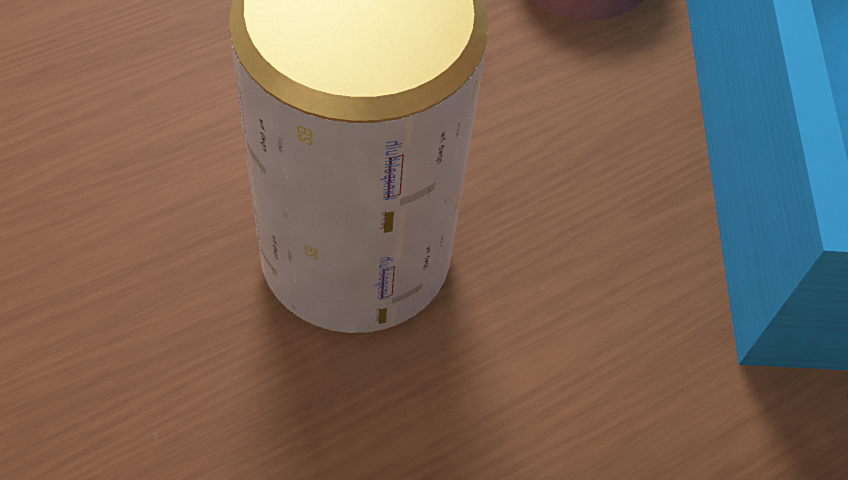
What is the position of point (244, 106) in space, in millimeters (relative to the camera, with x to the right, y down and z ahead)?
(-47, -35, 277)

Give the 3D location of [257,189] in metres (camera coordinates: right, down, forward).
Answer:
(-0.048, -0.015, 0.306)

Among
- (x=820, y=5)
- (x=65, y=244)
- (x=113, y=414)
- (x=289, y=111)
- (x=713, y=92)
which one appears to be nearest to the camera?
(x=289, y=111)

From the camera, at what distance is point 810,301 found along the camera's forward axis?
319 millimetres

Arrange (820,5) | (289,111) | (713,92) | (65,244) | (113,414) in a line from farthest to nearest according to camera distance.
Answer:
(820,5) → (713,92) → (65,244) → (113,414) → (289,111)

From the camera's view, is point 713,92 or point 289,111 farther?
point 713,92

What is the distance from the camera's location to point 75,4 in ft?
1.39

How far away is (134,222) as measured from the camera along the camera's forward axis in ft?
1.22

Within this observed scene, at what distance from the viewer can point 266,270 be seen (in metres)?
0.35

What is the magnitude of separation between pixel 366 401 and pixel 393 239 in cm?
6.6

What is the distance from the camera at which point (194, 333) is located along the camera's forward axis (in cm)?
35.1

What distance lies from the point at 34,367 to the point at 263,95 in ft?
0.46

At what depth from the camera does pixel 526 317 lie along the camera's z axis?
36.2cm

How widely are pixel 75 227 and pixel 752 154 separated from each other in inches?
9.20

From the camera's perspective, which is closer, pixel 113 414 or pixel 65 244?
pixel 113 414

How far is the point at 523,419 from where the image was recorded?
342mm

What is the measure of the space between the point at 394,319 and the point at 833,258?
13.6cm

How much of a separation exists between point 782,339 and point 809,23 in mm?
102

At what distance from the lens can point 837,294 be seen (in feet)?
1.03

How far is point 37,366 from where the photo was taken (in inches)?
13.42

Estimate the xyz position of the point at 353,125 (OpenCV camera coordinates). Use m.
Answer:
(-0.017, -0.028, 0.254)

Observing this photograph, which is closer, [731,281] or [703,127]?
[731,281]

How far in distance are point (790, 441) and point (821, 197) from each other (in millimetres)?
88
